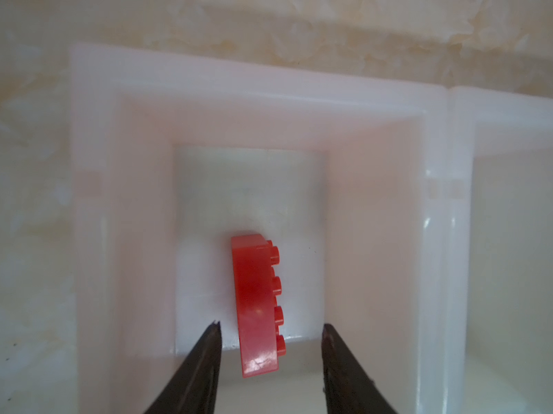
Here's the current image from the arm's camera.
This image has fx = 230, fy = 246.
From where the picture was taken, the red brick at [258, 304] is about 12.0 centimetres away.
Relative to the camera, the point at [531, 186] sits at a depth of 14.9 centimetres.
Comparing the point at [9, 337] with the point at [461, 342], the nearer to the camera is the point at [461, 342].
